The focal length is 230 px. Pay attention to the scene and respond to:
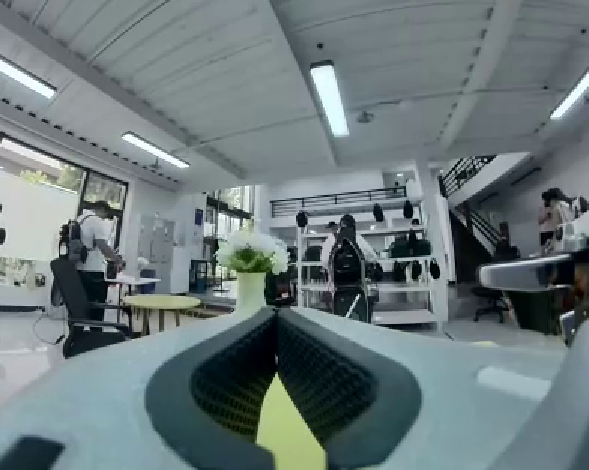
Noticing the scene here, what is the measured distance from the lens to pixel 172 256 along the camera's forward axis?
450.8 cm

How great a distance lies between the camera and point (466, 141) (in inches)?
131.88

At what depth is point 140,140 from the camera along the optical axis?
7.938 ft

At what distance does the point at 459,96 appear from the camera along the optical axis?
7.314ft

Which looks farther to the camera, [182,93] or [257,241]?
[182,93]

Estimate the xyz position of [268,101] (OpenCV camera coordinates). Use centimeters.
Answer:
(-29.9, -159.6, 240.3)

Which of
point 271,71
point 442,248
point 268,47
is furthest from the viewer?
point 442,248

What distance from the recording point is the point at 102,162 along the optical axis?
11.052 feet

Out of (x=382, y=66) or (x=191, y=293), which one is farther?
(x=191, y=293)

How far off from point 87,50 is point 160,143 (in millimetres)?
1917

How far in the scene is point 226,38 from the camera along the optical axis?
148.0 centimetres

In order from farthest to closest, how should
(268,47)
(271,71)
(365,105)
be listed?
1. (365,105)
2. (271,71)
3. (268,47)

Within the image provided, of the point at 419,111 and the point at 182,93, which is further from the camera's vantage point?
the point at 419,111

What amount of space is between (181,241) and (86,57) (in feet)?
13.38

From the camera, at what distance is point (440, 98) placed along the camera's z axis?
2.33m

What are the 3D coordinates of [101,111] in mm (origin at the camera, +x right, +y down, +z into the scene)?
(-2657, -1617, 2187)

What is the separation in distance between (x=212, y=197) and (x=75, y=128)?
339.8 cm

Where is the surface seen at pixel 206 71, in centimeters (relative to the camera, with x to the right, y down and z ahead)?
(-88.8, -166.1, 184.0)

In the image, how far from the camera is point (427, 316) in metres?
3.16

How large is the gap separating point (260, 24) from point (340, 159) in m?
2.85

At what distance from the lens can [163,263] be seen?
4.26 m

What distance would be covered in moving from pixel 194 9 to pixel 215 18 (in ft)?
0.62

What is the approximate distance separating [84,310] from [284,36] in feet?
8.25
